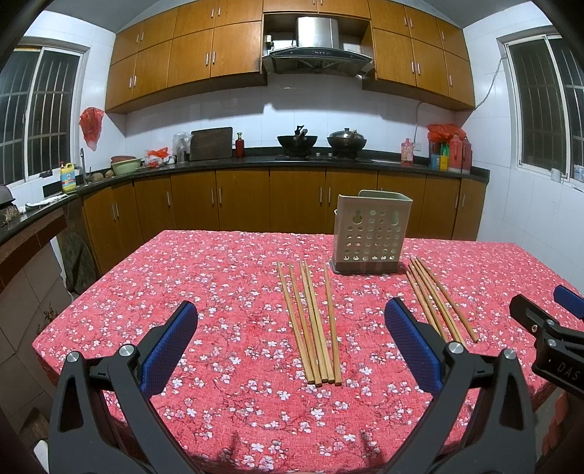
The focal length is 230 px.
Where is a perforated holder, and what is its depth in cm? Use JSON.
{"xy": [372, 219], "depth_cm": 36.1}
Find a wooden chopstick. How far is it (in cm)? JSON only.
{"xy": [284, 288], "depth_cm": 34.8}
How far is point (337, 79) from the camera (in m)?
1.685
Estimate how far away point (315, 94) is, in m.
1.747
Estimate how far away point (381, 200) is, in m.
0.344
